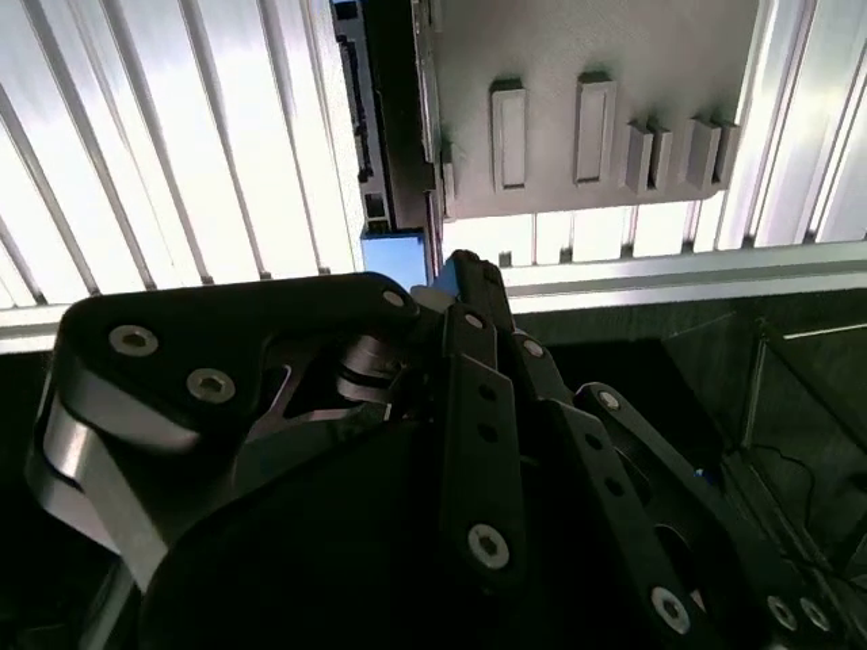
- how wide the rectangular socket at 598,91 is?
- 2.0 centimetres.
